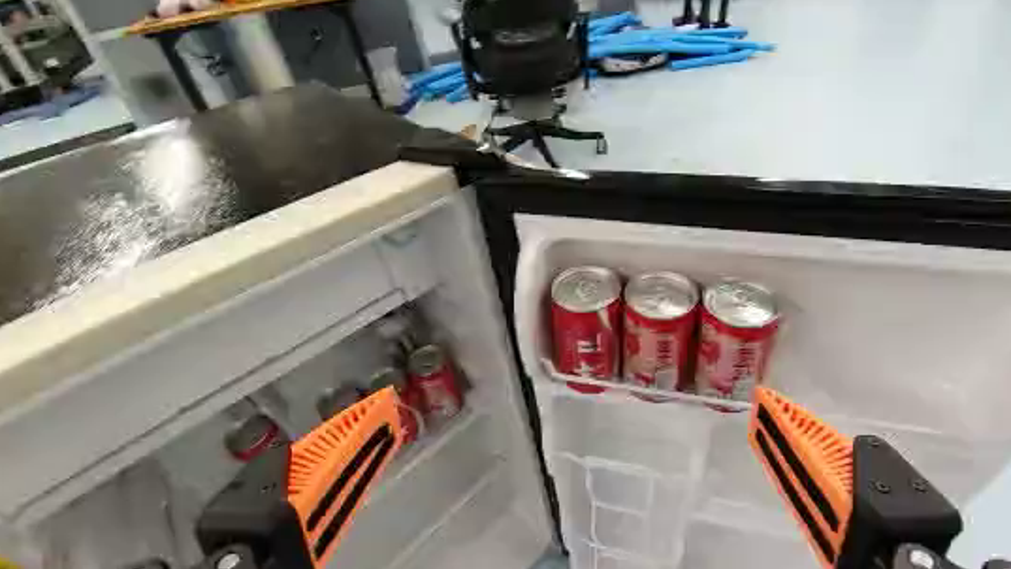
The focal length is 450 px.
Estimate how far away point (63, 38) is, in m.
3.556
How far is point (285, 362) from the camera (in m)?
0.420
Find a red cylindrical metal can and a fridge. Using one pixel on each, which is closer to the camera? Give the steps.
Red cylindrical metal can: at (586, 292), depth ≈ 34.3 cm
Fridge: at (951, 315), depth ≈ 30.4 cm
Depths: 30.4 < 34.3
Closer to the camera: fridge
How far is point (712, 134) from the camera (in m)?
2.261
